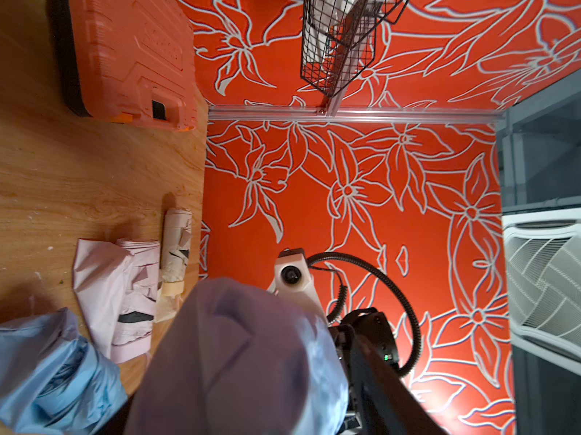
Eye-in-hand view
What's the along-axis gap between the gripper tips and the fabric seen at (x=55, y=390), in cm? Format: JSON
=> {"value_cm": 6.5}
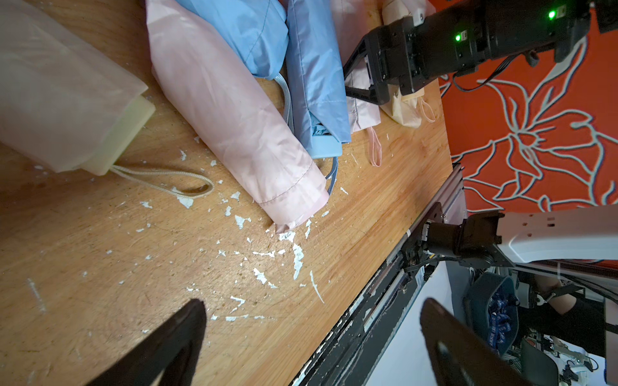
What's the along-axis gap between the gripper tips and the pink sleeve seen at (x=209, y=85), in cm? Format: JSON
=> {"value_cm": 10.4}
